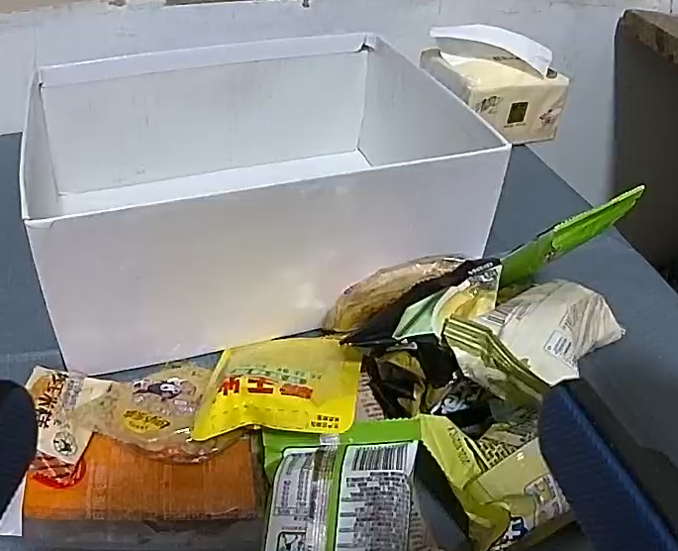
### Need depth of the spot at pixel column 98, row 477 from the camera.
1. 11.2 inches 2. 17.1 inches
1. 11.2 inches

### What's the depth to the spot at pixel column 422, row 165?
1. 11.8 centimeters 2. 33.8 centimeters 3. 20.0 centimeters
2. 33.8 centimeters

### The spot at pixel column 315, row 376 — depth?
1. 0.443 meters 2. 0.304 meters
2. 0.304 meters

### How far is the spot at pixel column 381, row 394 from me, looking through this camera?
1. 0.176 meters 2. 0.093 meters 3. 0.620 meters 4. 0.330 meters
4. 0.330 meters

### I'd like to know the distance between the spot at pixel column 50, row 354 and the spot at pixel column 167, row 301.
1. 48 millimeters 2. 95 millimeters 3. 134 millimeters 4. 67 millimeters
2. 95 millimeters

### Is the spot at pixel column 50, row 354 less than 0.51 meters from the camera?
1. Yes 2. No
1. Yes

